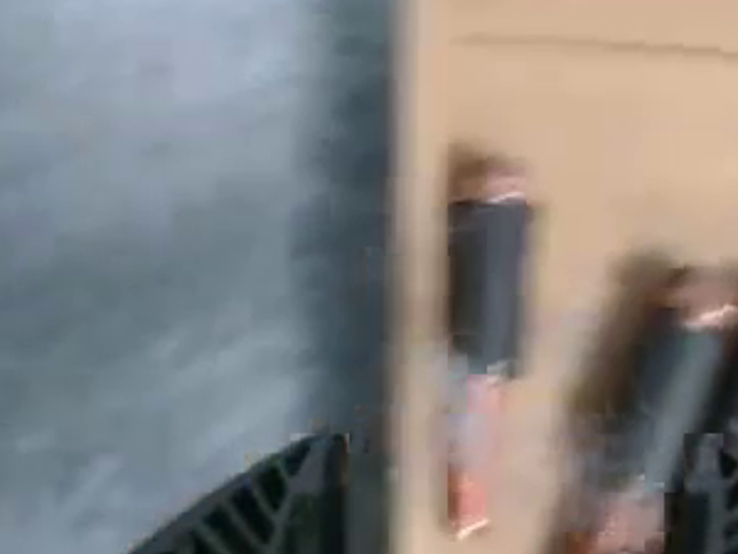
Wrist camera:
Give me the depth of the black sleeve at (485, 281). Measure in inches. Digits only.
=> 8.3
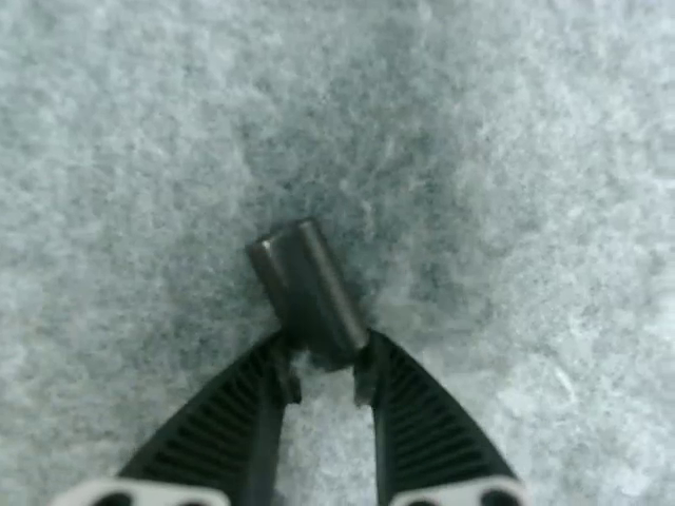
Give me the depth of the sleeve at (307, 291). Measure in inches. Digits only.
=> 4.5
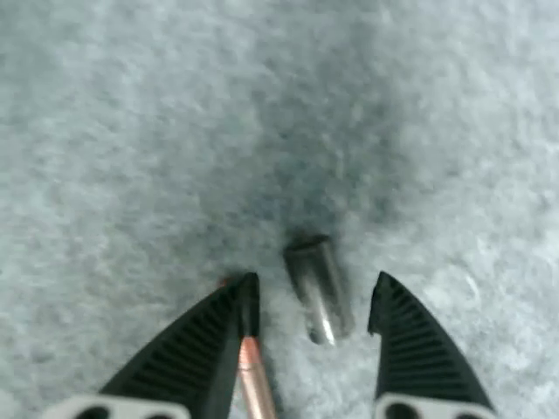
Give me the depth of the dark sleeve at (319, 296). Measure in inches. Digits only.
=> 5.3
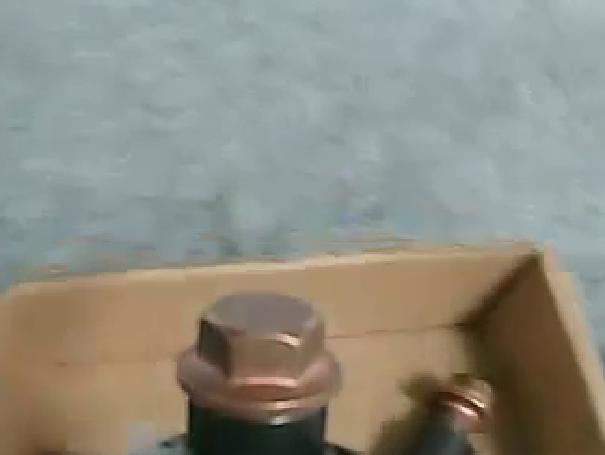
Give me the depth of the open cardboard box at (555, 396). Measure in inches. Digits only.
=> 9.0
